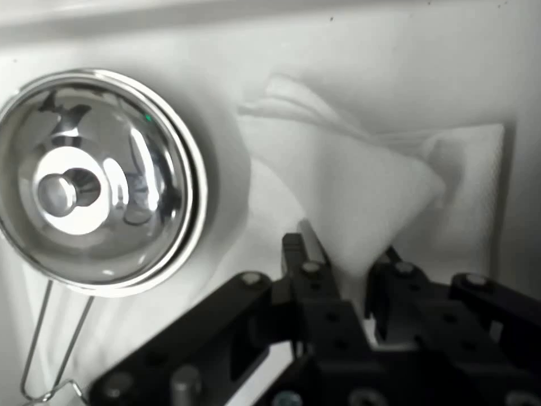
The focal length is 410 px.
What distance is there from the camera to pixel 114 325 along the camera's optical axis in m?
0.224

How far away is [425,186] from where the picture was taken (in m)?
0.154

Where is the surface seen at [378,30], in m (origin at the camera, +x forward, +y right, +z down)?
(0.174, 0.045, -0.072)

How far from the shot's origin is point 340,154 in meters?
0.162

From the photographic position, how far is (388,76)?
0.177m

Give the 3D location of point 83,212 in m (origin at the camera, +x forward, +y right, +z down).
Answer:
(0.169, -0.078, 0.004)

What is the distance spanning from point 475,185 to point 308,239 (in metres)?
0.079

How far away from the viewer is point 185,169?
0.167 meters

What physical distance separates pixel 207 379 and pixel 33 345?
0.564ft

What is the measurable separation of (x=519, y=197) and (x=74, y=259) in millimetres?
195

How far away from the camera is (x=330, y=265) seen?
0.145 metres

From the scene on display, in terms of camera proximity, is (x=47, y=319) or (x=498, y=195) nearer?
(x=498, y=195)

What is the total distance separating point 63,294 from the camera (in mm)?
223

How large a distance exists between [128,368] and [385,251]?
0.097m

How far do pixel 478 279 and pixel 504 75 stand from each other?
9.5 cm

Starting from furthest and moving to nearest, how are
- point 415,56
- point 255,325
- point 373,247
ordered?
point 415,56 > point 373,247 > point 255,325

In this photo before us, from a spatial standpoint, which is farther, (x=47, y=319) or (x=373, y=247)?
(x=47, y=319)

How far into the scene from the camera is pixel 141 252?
0.578 feet

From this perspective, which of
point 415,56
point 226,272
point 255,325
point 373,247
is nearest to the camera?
point 255,325

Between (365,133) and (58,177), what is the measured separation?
0.129 metres

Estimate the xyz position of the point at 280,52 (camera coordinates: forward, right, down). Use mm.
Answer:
(180, 4, -66)

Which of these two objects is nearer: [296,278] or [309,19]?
[296,278]

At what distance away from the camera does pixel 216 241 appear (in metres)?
0.205
